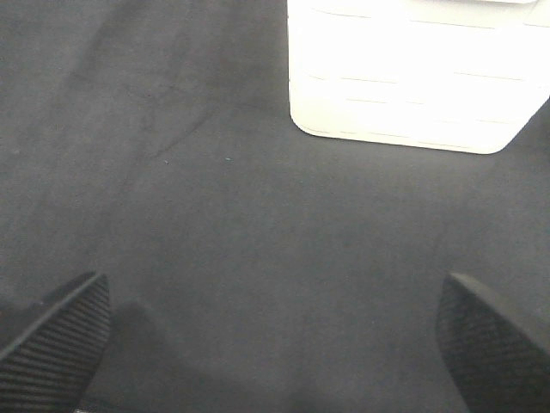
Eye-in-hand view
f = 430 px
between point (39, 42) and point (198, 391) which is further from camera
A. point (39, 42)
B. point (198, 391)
A
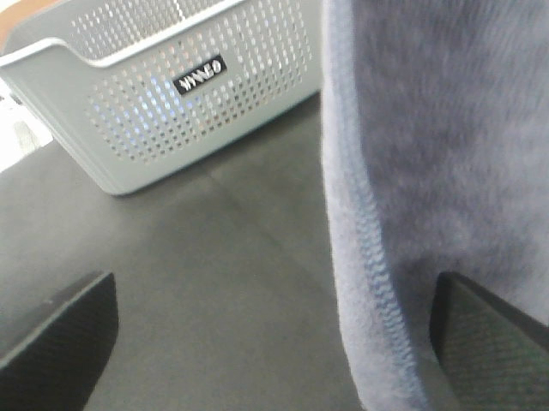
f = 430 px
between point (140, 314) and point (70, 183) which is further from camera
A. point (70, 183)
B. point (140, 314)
A
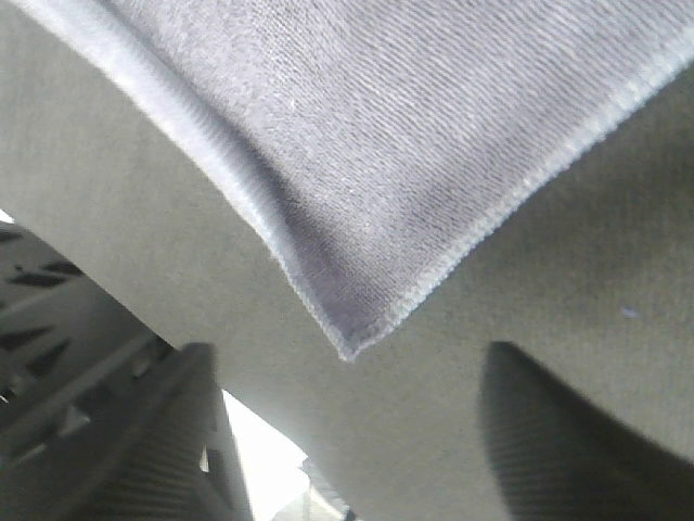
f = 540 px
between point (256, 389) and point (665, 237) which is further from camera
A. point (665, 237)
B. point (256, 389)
B
